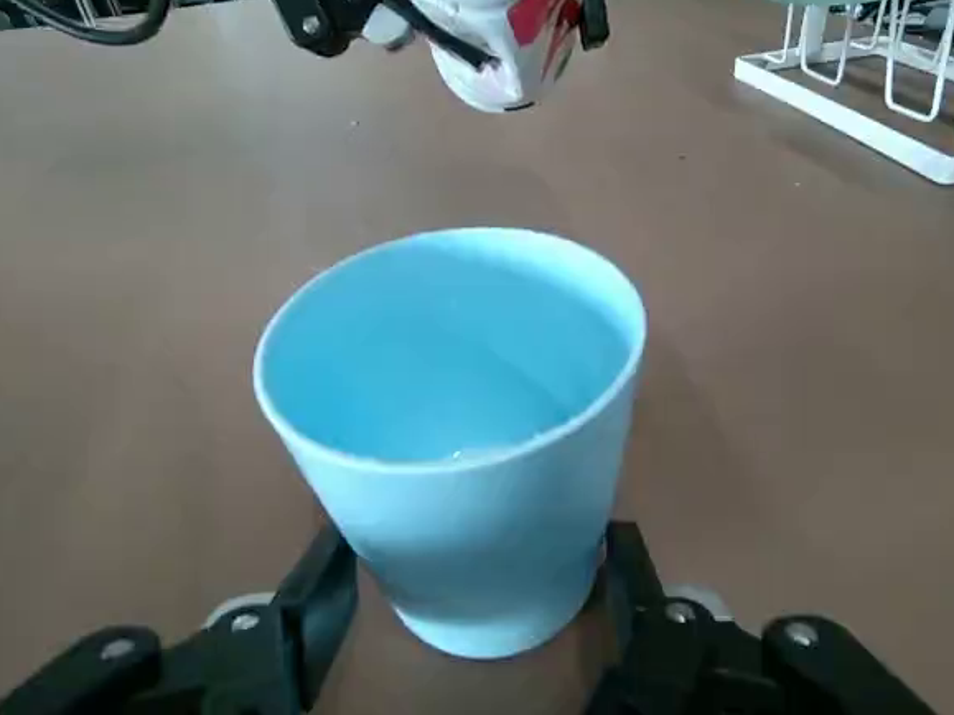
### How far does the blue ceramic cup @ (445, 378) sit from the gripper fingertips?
roughly 4.4 centimeters

